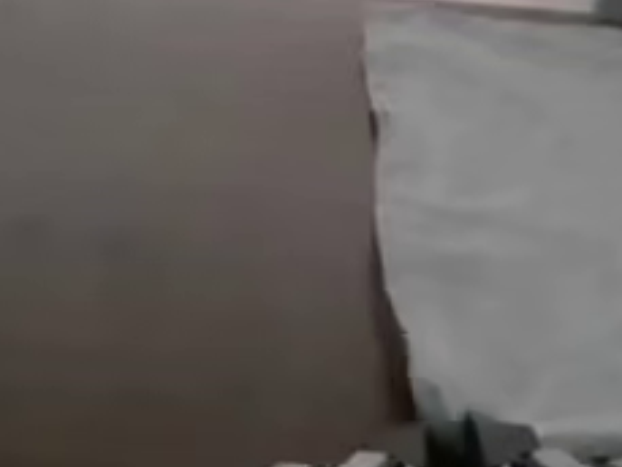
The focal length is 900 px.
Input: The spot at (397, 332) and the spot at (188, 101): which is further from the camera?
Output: the spot at (188, 101)
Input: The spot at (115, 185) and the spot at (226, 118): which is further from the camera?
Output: the spot at (226, 118)
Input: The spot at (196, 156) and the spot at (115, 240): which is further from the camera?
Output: the spot at (196, 156)
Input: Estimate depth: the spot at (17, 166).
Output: 37.9 centimetres
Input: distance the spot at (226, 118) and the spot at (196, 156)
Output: 4.9 centimetres
